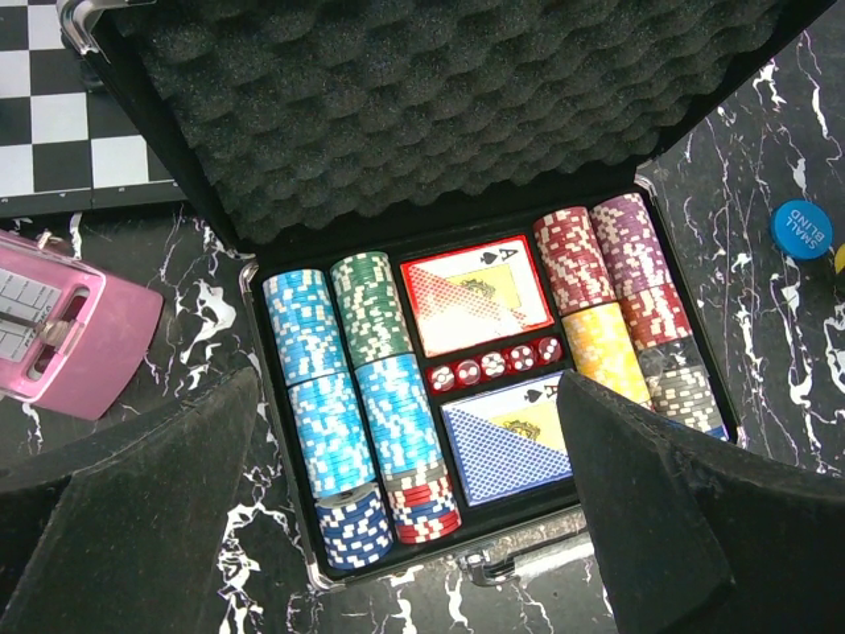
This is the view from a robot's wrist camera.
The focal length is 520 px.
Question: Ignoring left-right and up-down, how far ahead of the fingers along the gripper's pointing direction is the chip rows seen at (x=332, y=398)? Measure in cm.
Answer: Along where the gripper points, the separation between its tips and the chip rows seen at (x=332, y=398) is 8.1 cm.

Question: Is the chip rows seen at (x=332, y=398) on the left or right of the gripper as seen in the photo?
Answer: To reach the chip rows seen at (x=332, y=398), the hand has to go left.

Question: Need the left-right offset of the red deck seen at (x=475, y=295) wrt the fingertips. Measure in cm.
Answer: With respect to the gripper tips, the lateral displacement of the red deck seen at (x=475, y=295) is 4.4 cm to the right.

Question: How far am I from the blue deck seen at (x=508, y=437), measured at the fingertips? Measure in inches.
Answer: The gap between the jaw tips and the blue deck seen at (x=508, y=437) is about 7.8 in.

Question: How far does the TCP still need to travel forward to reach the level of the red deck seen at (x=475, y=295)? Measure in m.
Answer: Along the tool axis, the red deck seen at (x=475, y=295) sits beyond the tool tip by 0.156 m.

